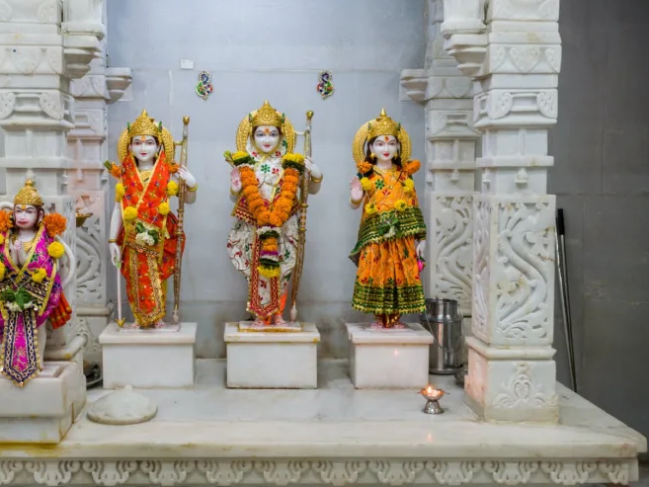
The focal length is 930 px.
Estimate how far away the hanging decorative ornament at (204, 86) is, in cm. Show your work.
Edges: (208, 71), (202, 98)
Real size ≈ 17.5 cm
Size in pixels = √((208 − 202)² + (98 − 71)²) = 28 px
Distance from the camera = focal length × real size ÷ size in pixels = 930 × 17.5 ÷ 28 = 581.2 cm
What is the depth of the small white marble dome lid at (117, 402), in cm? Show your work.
Edges: (86, 413), (156, 405)
Real size ≈ 33.3 cm
Size in pixels = √((156 − 86)² + (413 − 405)²) = 70 px
Distance from the camera = focal length × real size ÷ size in pixels = 930 × 33.3 ÷ 70 = 442.4 cm
